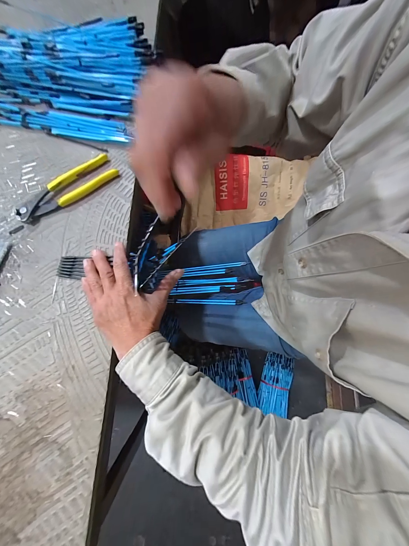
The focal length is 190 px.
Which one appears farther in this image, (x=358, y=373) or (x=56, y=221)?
(x=56, y=221)

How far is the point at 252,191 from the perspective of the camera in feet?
3.076

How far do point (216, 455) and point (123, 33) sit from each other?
0.655 meters

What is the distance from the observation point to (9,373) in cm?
26.1

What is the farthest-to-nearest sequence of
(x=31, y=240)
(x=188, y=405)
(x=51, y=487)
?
(x=31, y=240), (x=51, y=487), (x=188, y=405)

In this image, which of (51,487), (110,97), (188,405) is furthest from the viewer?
(110,97)

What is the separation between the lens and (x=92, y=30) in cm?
34.9

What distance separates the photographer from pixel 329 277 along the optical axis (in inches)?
7.77

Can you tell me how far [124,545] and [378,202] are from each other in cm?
138.6

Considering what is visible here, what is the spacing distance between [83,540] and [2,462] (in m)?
0.131

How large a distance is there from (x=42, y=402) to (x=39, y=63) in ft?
1.735

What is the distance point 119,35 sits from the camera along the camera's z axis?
1.164 ft

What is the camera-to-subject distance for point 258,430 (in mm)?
195

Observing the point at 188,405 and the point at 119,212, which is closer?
the point at 188,405

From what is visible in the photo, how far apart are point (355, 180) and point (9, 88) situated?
1.874 ft

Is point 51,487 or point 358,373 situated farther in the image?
point 51,487

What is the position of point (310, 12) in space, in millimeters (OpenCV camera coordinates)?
(350, -855, 640)

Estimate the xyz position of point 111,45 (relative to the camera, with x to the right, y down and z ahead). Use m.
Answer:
(-0.162, -0.398, 0.340)

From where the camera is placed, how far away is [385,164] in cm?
14.4

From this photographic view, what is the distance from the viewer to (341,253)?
0.175m

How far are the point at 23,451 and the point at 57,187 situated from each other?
0.367 meters

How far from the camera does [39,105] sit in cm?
35.0

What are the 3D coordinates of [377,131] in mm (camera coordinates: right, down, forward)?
(133, -109, 150)
